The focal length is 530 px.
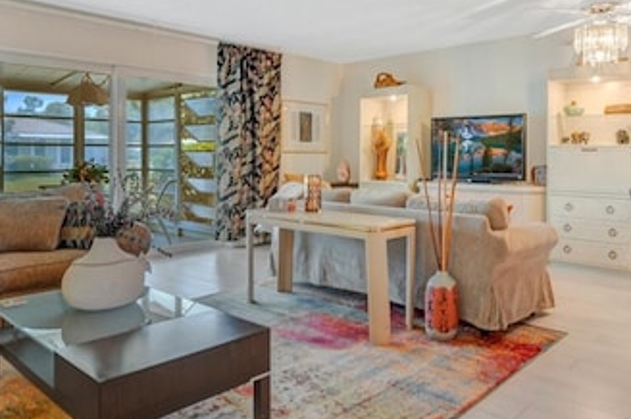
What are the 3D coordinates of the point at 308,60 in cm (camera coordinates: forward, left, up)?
(727, 7, 208)

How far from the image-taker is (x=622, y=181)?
15.8 feet

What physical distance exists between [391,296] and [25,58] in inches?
158

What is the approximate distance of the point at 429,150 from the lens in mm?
6640

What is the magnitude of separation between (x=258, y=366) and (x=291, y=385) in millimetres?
481

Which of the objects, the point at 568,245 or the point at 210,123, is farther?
the point at 210,123

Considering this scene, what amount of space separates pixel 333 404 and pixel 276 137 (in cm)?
486

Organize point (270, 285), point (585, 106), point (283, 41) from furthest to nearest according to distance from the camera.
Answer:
point (283, 41)
point (585, 106)
point (270, 285)

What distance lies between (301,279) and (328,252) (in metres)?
0.43

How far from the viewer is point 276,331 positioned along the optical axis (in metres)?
3.33

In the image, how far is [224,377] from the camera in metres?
2.04

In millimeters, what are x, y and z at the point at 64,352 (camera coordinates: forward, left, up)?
(1970, 887, -509)

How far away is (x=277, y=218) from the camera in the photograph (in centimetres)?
373

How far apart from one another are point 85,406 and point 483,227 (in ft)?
7.43

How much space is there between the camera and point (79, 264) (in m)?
2.51

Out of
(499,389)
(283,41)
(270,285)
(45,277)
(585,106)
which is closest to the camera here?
(499,389)

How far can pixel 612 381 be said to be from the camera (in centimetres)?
252

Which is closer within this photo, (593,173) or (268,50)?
(593,173)

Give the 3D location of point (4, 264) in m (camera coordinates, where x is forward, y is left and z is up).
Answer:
(3.21, 1.78, -0.31)

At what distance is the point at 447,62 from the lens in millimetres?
6502

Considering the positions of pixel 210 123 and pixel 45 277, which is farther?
pixel 210 123

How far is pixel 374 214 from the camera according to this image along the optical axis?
371 cm

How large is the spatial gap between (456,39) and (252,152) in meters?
2.81
